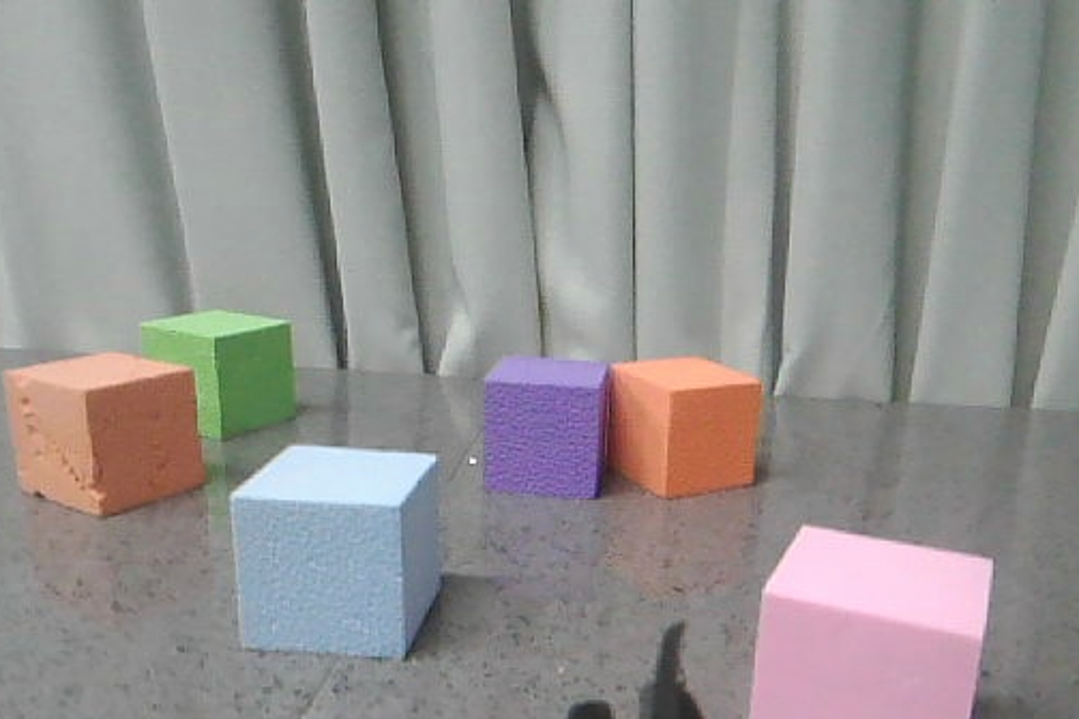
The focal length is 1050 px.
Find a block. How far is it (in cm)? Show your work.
Location: (871, 623)
Opposite edges: (756, 651), (974, 690)
Size in pixels = √((974 - 756)² + (690 - 651)²) = 221 px
True size ≈ 6.1 cm
Distance = focal length × true size / size in pixels = 1050 × 6.1 / 221 = 29.0 cm
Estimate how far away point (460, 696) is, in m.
0.361
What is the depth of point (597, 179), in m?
0.739
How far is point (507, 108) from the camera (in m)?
0.730
